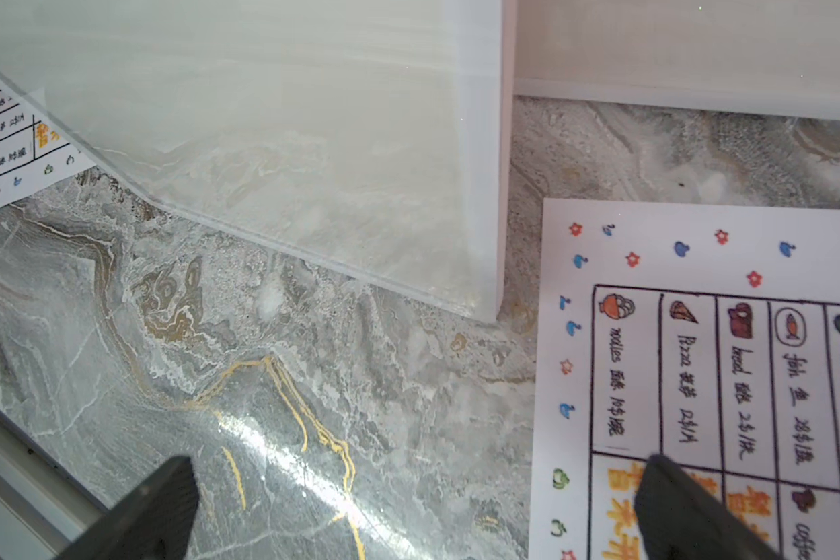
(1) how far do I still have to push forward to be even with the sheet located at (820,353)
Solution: 9.0 centimetres
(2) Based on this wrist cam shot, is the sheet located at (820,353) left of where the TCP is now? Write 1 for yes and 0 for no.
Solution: 0
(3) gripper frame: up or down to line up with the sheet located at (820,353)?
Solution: down
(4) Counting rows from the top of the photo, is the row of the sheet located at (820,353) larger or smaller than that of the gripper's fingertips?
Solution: smaller
